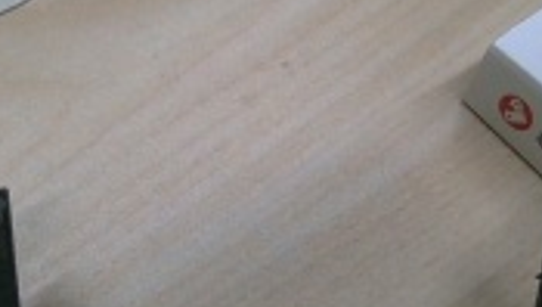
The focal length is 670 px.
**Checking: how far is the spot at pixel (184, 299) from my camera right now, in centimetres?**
10.4 cm

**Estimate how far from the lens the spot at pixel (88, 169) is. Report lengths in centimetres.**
11.5 cm

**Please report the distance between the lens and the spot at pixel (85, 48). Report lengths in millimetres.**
129 mm

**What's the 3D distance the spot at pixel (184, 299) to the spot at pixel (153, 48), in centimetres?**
5.1 cm

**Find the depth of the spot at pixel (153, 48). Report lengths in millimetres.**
130 mm

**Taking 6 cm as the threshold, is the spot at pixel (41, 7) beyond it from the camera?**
Yes

